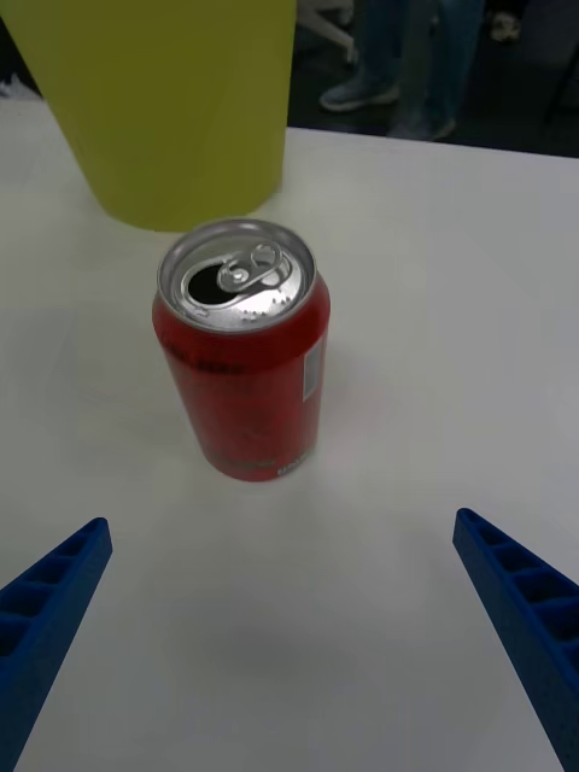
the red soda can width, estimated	62 millimetres
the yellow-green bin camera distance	276 millimetres
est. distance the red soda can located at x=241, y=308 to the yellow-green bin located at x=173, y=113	191 millimetres
